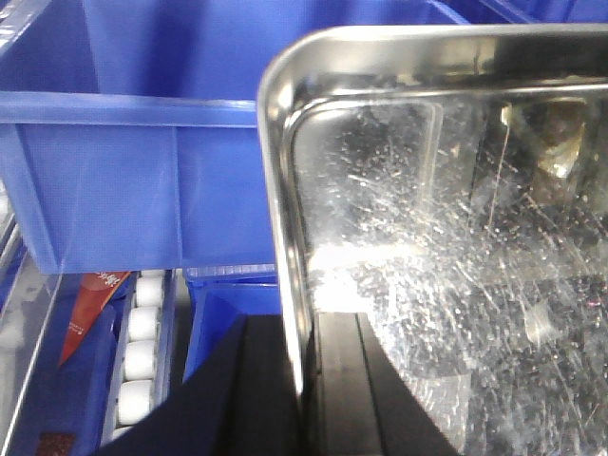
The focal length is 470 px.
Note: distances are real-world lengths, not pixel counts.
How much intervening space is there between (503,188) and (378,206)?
6.1 cm

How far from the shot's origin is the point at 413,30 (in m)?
0.189

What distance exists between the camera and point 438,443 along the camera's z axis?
7.1 centimetres

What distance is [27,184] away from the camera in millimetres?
336

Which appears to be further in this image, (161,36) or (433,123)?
(161,36)

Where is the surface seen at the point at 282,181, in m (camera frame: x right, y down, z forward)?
(-0.003, -0.008, 0.172)

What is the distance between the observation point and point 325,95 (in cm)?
20.2

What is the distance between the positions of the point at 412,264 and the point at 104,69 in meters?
0.552

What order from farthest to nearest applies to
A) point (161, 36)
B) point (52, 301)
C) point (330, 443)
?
point (161, 36) > point (52, 301) > point (330, 443)

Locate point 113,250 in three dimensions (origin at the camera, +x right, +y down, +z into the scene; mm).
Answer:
(-147, 38, 393)

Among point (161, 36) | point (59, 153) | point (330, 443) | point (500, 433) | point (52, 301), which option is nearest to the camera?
point (330, 443)

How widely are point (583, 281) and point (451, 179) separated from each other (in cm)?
6.9

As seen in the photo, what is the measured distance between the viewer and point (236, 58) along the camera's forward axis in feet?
2.084

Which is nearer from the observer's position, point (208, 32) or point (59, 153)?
point (59, 153)

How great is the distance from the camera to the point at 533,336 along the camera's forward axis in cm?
17.6

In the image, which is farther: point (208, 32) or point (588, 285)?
point (208, 32)

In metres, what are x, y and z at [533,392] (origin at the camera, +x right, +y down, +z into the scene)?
(0.084, 0.065, 0.164)

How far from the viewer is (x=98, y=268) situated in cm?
39.9

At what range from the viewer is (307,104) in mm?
201

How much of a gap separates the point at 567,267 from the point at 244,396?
0.168m

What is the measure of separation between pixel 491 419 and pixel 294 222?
9.3 cm

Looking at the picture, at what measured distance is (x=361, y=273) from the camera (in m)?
0.172
